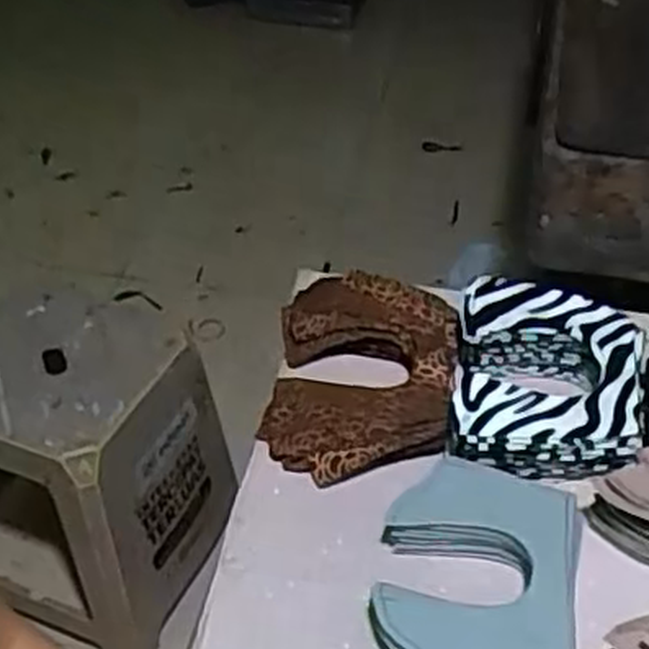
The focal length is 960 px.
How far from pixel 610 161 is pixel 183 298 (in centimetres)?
105.2

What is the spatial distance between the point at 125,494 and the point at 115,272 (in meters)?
0.782

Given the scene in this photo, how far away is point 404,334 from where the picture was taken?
0.740 m

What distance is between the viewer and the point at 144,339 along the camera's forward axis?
1.231 m

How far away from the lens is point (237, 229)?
6.995 ft

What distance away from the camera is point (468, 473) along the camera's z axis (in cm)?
64.3

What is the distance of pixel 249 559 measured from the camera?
62.1 centimetres

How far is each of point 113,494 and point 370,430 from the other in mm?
586

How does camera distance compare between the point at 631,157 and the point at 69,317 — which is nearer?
the point at 631,157

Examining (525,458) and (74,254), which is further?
(74,254)

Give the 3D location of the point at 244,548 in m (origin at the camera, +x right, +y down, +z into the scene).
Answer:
(-0.053, 0.147, 0.625)

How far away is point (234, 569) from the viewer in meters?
0.614

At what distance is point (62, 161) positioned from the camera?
2.216m

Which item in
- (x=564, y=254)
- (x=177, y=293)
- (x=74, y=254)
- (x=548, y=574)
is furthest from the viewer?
(x=74, y=254)

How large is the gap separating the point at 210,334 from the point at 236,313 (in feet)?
0.209

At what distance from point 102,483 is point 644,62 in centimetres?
88.1

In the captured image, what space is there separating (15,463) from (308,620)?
0.667 metres

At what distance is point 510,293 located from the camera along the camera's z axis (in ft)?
2.376

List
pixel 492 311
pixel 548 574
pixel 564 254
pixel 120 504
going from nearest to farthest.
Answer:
pixel 548 574, pixel 492 311, pixel 564 254, pixel 120 504

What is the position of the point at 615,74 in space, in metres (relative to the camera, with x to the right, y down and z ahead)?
(0.399, -0.342, 1.321)

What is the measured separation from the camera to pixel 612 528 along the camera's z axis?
613mm

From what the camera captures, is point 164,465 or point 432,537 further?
point 164,465

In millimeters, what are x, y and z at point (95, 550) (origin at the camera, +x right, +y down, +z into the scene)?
(-280, 276, 1169)
